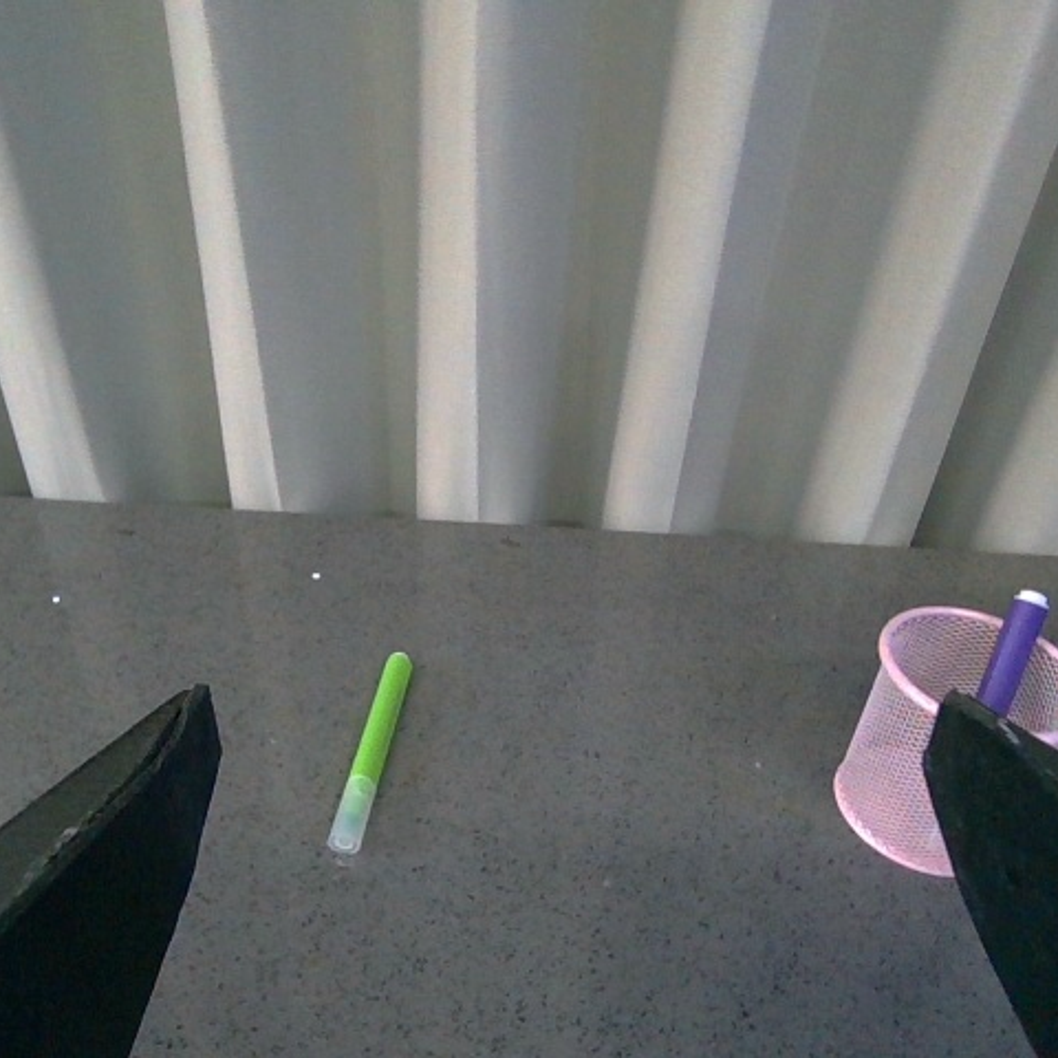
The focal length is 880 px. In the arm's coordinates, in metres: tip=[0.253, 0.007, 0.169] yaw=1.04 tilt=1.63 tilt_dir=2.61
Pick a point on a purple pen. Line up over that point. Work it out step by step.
Purple pen: pixel (1026, 616)
Spot straight below the gripper: below the image
Gap right in the image ≈ 0.249 m
Gap up in the image ≈ 0.265 m
Image right, in the arm's axes = (cos(yaw), sin(yaw)) = (cos(1.04), sin(1.04)) = (0.506, 0.862)
Image up, in the arm's axes = (-sin(yaw), cos(yaw)) = (-0.862, 0.506)
Move = gap right · image right + gap up · image up = 0.249 · (0.506, 0.862) + 0.265 · (-0.862, 0.506) = (-0.102, 0.349) m
Goal = tip + move = (0.253, 0.007) + (-0.102, 0.349) = (0.151, 0.356) m
Length of the move = √((-0.102)² + 0.349²) = 0.364 m
Lined up before the move (within 0.02 m)? 0.364 ≥ 0.02, so no
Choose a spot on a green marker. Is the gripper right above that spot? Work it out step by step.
Green marker: pixel (344, 838)
Spot straight below the gripper: below the image
Gap right in the image ≈ -0.066 m
Gap up in the image ≈ 0.228 m
Image right, in the arm's axes = (cos(yaw), sin(yaw)) = (cos(1.04), sin(1.04)) = (0.506, 0.862)
Image up, in the arm's axes = (-sin(yaw), cos(yaw)) = (-0.862, 0.506)
Move = gap right · image right + gap up · image up = -0.066 · (0.506, 0.862) + 0.228 · (-0.862, 0.506) = (-0.230, 0.058) m
Goal = tip + move = (0.253, 0.007) + (-0.230, 0.058) = (0.023, 0.065) m
Length of the move = √((-0.230)² + 0.058²) = 0.237 m
Lined up (within 0.02 m)? 0.237 ≥ 0.02, so no
